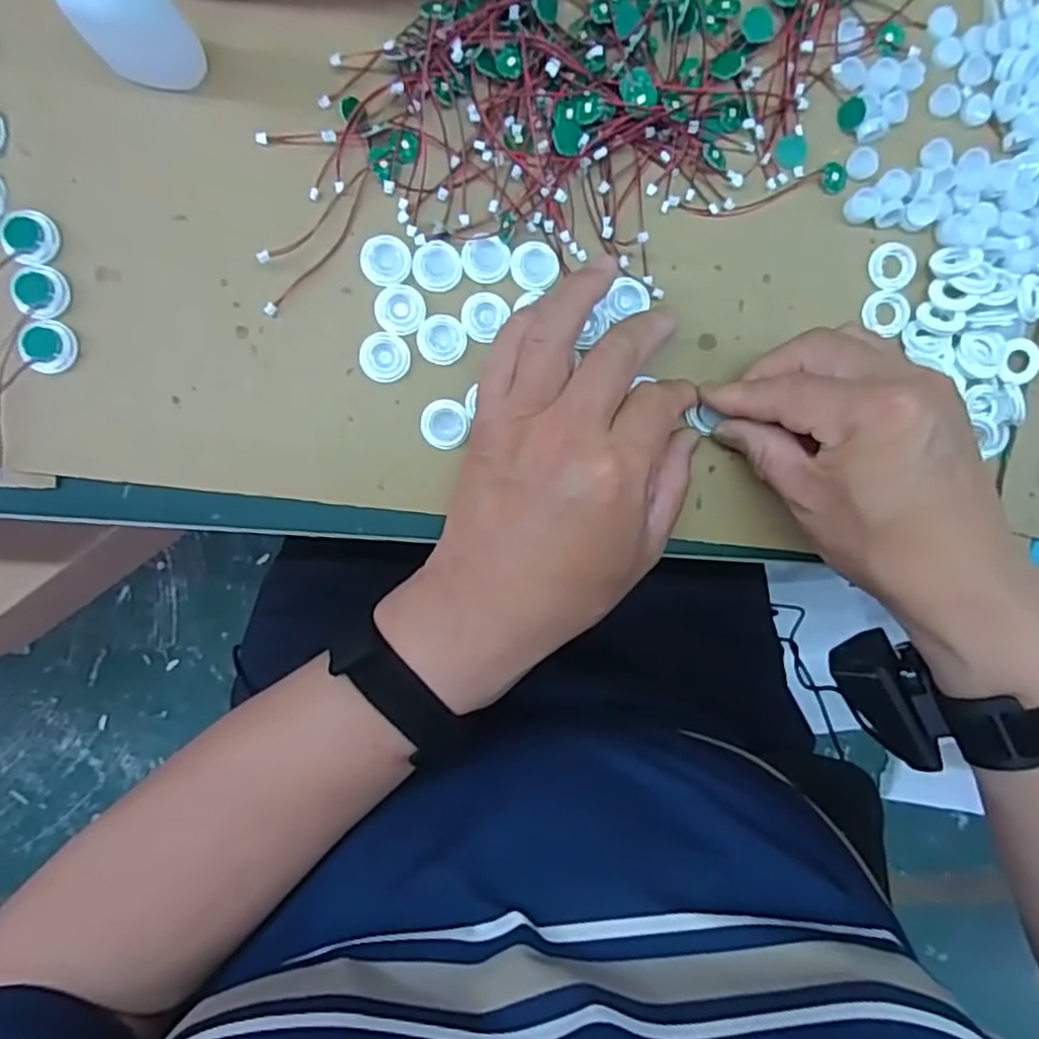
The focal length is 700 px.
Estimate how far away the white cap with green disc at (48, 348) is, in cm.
30.9
